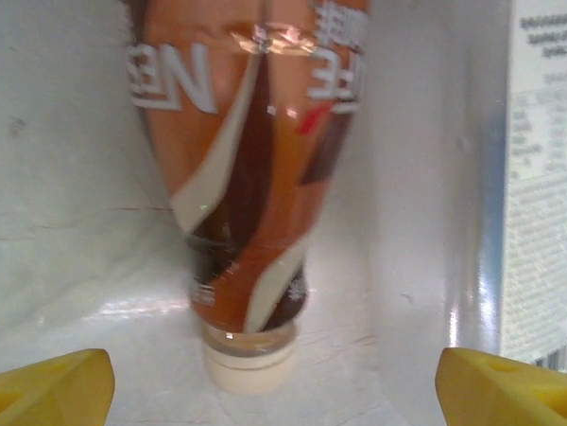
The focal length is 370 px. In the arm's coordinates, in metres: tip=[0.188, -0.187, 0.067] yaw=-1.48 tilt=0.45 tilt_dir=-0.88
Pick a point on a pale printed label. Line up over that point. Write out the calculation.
Pale printed label: pixel (542, 166)
Spot straight below the gripper: (253, 339)
Offset right in the image ≈ 0.074 m
Offset up in the image ≈ 0.049 m
Image right, in the arm's axes = (cos(yaw), sin(yaw)) = (cos(-1.48), sin(-1.48)) = (0.091, -0.996)
Image up, in the arm's axes = (-sin(yaw), cos(yaw)) = (0.996, 0.091)
Move = offset right × image right + offset up × image up = 0.074 × (0.091, -0.996) + 0.049 × (0.996, 0.091) = (0.056, -0.069) m
Goal = tip + move = (0.188, -0.187) + (0.056, -0.069) = (0.244, -0.256) m
Length of the move = √(0.056² + (-0.069)²) = 0.089 m
Lined up before moving (within 0.02 m)? 0.089 ≥ 0.02, so no
